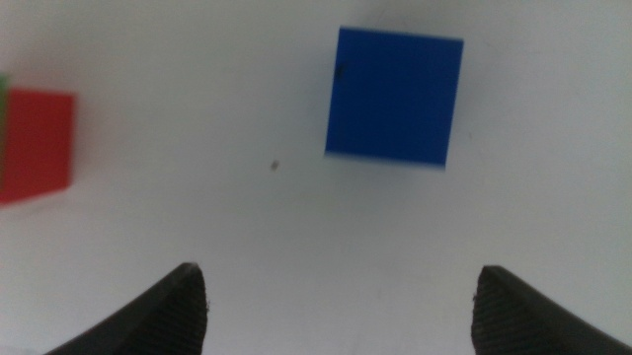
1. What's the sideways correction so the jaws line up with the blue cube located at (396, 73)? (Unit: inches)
0.9 inches to the right, approximately.
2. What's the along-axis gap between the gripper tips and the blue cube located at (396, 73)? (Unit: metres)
About 0.073 metres, forward only.
